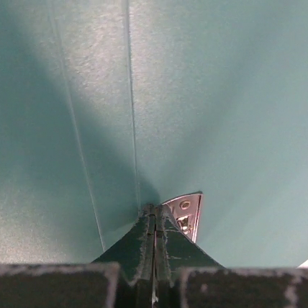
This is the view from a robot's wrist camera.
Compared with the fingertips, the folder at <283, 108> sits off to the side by 0.07 metres to the right.
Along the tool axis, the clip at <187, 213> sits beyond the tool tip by 0.01 metres.
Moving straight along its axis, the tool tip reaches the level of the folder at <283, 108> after 0.04 metres.
